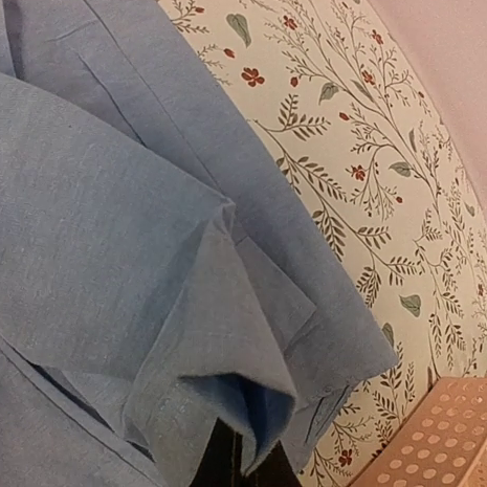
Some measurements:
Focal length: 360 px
The basket near <447, 435> is located 0.21 m from the end effector's fingertips.
